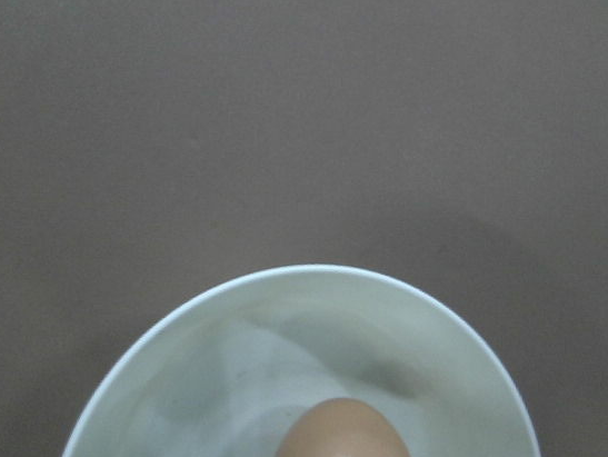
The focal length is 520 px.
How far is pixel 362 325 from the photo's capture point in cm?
17.0

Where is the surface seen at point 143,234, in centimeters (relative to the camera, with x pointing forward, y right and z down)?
(16.4, -5.1, 0.2)

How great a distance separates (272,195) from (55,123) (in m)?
0.073

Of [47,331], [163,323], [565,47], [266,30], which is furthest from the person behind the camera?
[565,47]

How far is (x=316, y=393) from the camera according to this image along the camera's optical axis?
17.1 cm

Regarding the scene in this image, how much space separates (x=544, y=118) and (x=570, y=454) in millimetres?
126

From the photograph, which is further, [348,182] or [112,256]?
[348,182]

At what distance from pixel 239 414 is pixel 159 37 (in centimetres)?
12.6

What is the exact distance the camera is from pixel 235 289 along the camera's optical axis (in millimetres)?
128

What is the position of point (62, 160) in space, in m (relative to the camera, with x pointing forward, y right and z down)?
(0.160, -0.076, -0.021)

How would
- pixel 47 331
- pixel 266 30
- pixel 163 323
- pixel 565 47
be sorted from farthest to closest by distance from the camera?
pixel 565 47 > pixel 266 30 > pixel 47 331 > pixel 163 323

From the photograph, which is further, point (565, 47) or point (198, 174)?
point (565, 47)

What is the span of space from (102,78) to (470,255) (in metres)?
0.141

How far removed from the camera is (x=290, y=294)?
15.5 centimetres

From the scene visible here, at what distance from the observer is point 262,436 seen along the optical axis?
16.6cm

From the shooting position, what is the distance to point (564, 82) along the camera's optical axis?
20.7 centimetres

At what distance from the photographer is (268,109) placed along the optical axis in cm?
17.8

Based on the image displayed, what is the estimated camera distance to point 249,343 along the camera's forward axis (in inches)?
6.58

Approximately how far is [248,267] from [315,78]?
0.071 m

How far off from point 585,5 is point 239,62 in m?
0.147

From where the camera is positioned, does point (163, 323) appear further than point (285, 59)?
No

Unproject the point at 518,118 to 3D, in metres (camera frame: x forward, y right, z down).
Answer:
(0.201, 0.083, -0.042)

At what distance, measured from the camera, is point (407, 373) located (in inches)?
6.68
